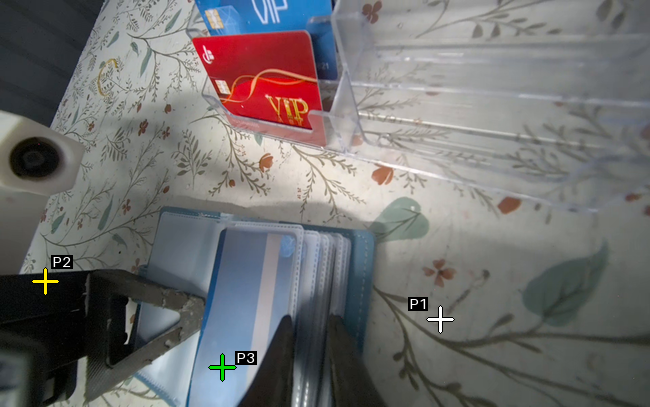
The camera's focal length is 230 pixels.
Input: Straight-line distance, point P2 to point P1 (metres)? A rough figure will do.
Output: 0.20 meters
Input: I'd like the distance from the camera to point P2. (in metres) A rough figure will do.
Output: 0.12 meters
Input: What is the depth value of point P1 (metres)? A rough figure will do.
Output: 0.09 meters
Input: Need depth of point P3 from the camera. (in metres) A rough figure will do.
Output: 0.10 meters
